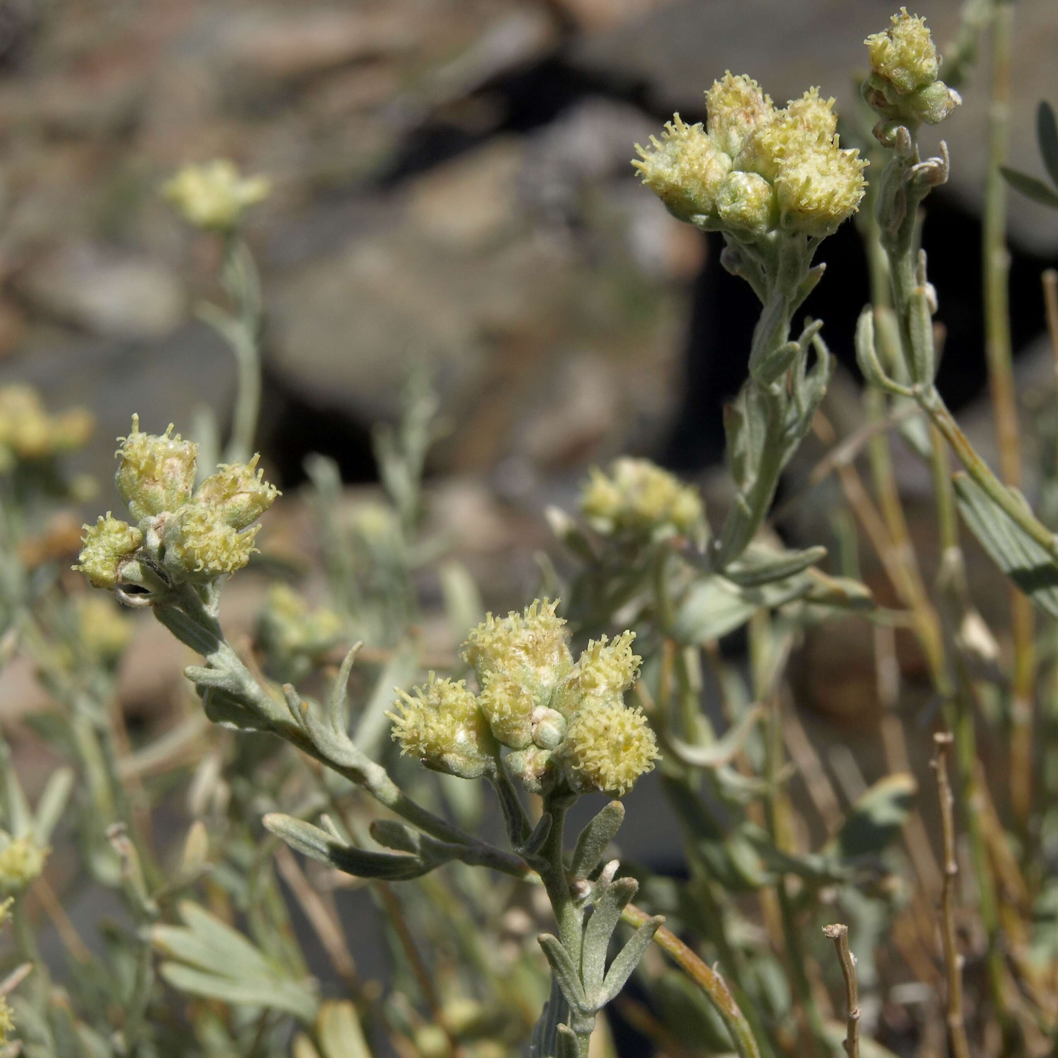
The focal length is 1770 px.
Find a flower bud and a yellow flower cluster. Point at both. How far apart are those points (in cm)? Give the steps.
Flower bud: at (906, 77), depth ≈ 13.1 cm
Yellow flower cluster: at (533, 708), depth ≈ 12.5 cm
Gap across the image ≈ 5.4 cm
Depth gap = 13.1 - 12.5 = 0.6 cm
Distance = sqrt(gap across the image^2 + depth gap^2) = sqrt(5.4^2 + 0.6^2) = 5.4 cm
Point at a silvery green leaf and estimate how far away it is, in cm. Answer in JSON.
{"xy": [343, 853], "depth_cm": 13.0}
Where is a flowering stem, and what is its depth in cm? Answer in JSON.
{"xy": [282, 724], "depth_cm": 12.7}
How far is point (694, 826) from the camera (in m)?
0.173
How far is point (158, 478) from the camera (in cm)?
12.9
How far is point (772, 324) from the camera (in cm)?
13.3
